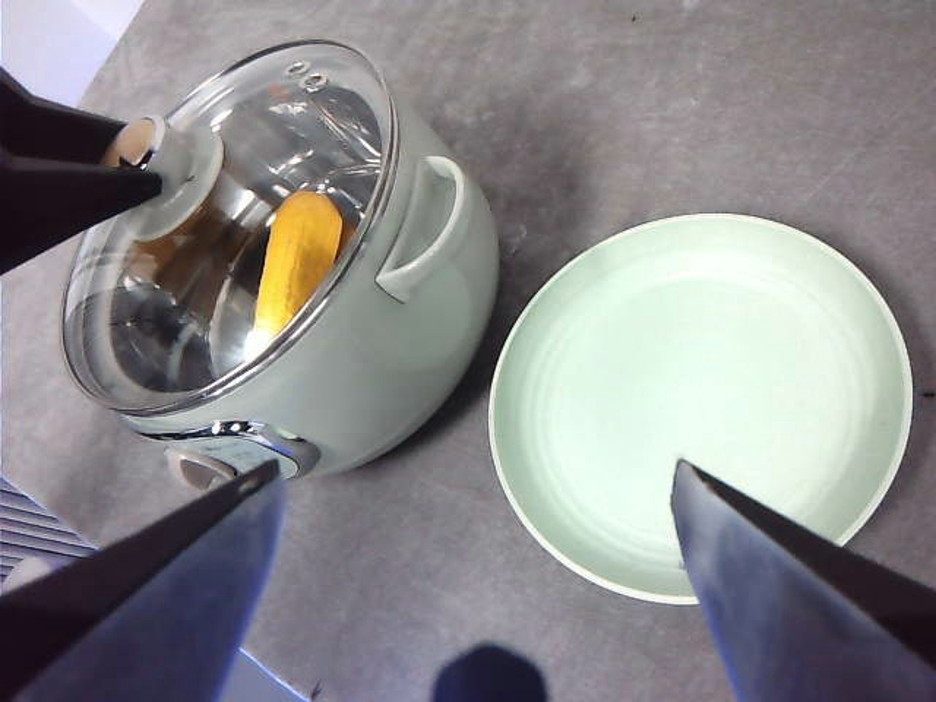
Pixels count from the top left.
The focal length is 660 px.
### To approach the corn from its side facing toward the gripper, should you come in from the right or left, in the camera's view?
right

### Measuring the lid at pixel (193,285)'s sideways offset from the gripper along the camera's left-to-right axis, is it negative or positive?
negative

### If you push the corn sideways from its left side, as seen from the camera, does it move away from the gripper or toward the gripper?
toward the gripper

